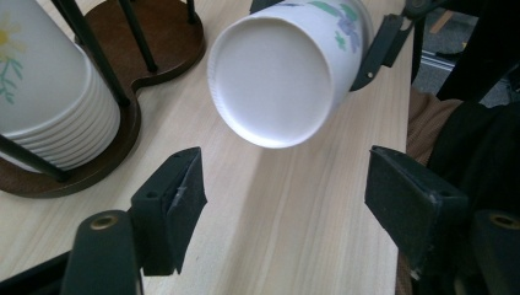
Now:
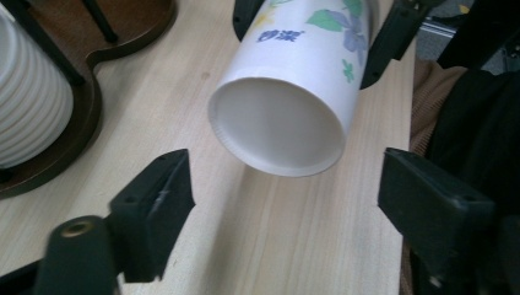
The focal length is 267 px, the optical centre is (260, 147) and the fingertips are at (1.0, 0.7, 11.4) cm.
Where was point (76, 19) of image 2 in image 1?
[125, 52]
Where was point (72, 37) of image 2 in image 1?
[122, 67]
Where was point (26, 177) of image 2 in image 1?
[80, 178]
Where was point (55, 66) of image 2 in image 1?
[111, 90]
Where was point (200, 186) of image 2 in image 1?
[220, 193]
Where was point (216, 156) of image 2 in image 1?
[235, 169]
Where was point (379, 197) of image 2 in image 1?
[366, 194]
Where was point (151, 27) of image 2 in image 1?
[185, 60]
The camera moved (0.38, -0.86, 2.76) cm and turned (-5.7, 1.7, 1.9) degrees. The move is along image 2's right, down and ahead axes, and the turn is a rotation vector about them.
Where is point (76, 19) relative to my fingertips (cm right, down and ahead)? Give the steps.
In image 1: (125, 52)
Lens distortion: small
Corrected for the turn = (125, 52) rotated by (5.7, -1.7, -1.9) degrees = (105, 24)
Parallax in x = 105 - 76 = 29 px
Pixels from centre = 105 - 260 = -155 px
Depth = (focal length · move right - pixels from centre · move ahead) / parallax = (267 · 0.38 - (-155) · 2.76) / 29 = (101.46 - (-427.8)) / 29 = 529.26 / 29 = 18.3 cm
Right of the camera ≈ -12.8 cm
Down from the camera ≈ -8.9 cm
Offset = (right, down, depth) - fingertips = (-12.8, -8.9, 18.3) - (1.0, 0.7, 11.4) = (-13.8, -9.6, 6.9) cm
Would closing now pinch that exact spot? no
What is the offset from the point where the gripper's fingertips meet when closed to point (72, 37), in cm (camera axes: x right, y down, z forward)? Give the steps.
In image 1: (122, 67)
Lens distortion: small
Corrected for the turn = (122, 67) rotated by (5.7, -1.7, -1.9) degrees = (103, 41)
Parallax in x = 103 - 72 = 31 px
Pixels from centre = 103 - 260 = -157 px
Depth = (focal length · move right - pixels from centre · move ahead) / parallax = (267 · 0.38 - (-157) · 2.76) / 31 = (101.46 - (-433.32)) / 31 = 534.78 / 31 = 17.3 cm
Right of the camera = (x - centre x) · depth / focal length = (72 - 260) · 17.3 / 267 = -12.2 cm
Down from the camera = (y - centre y) · depth / focal length = (37 - 147) · 17.3 / 267 = -7.1 cm
Offset = (right, down, depth) - fingertips = (-12.2, -7.1, 17.3) - (1.0, 0.7, 11.4) = (-13.2, -7.8, 5.9) cm
Would closing now pinch that exact spot? no
